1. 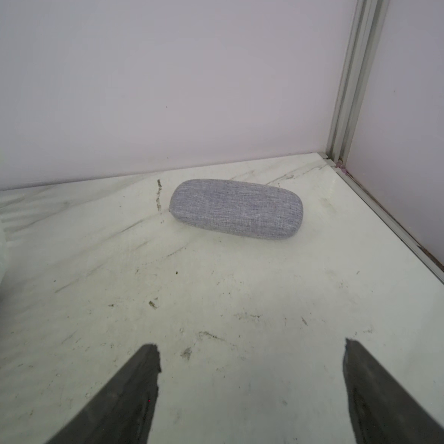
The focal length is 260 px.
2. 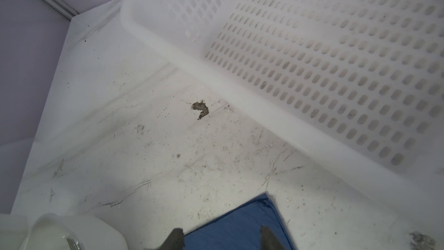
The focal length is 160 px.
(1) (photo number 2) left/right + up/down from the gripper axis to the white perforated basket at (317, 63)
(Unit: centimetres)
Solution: Just 11.4 centimetres to the right and 7.7 centimetres up.
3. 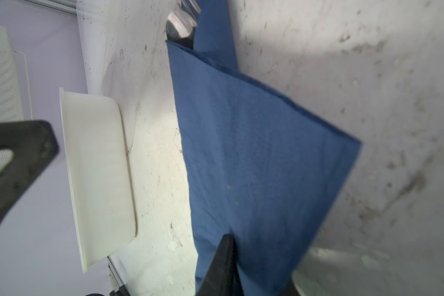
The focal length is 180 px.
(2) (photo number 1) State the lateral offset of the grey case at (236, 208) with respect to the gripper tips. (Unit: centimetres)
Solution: Roughly 0.9 centimetres to the left for the grey case at (236, 208).
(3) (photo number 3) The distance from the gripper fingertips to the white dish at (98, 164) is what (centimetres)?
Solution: Something like 25.0 centimetres.
